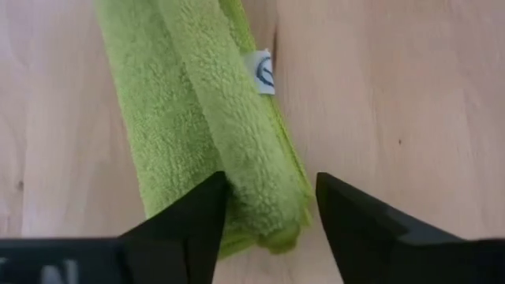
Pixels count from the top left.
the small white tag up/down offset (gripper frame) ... Up 45 millimeters
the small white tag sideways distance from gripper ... Left 5 millimeters
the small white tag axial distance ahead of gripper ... 24 millimeters
